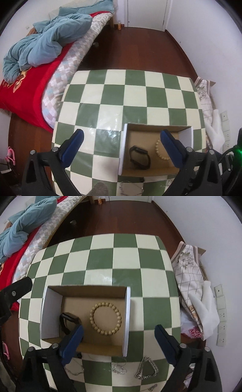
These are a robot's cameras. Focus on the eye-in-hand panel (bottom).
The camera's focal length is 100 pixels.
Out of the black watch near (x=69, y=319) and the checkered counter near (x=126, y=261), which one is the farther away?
The checkered counter.

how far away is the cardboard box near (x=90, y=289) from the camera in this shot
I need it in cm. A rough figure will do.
Looks like 19 centimeters.

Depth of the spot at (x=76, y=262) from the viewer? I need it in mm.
It's 267 millimeters away.

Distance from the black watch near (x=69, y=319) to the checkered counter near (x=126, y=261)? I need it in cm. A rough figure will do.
Straight line: 21 centimeters.

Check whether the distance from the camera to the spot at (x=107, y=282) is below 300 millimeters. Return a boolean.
true

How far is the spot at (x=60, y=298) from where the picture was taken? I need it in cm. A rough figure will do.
Looks like 22 centimeters.

